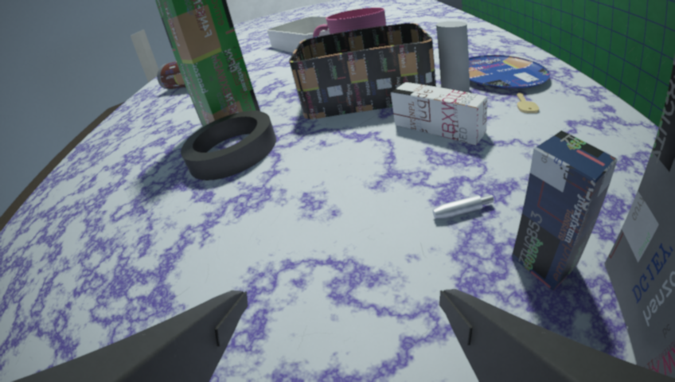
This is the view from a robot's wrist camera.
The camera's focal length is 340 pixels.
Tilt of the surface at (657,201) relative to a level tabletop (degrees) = 90
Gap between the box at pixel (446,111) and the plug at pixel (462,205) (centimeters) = 7.5
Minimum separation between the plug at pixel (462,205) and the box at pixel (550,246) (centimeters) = 3.9
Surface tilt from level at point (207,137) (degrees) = 90
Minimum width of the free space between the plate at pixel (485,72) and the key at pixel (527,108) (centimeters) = 0.7
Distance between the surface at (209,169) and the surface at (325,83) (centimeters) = 15.3
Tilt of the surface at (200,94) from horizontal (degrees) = 89
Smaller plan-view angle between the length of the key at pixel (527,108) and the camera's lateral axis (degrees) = 79
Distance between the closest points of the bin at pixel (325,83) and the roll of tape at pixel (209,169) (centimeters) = 4.2
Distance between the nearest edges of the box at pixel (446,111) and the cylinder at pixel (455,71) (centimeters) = 6.4
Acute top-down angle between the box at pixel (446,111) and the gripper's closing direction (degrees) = 41
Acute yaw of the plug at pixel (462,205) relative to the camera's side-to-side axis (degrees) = 7
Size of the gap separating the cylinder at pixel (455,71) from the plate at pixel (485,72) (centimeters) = 0.4
